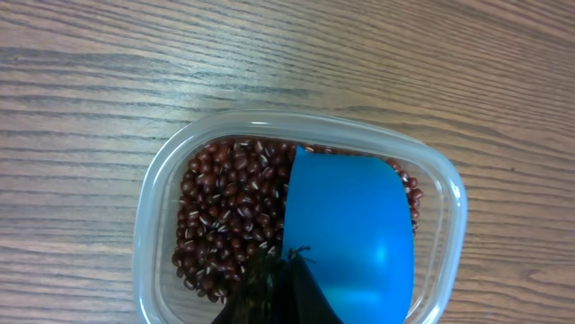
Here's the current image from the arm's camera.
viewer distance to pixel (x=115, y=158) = 17.7 centimeters
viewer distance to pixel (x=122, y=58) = 17.1 centimeters
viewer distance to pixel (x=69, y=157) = 17.1 centimeters
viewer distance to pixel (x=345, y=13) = 19.7 centimeters
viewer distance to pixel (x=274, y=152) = 15.4 centimeters
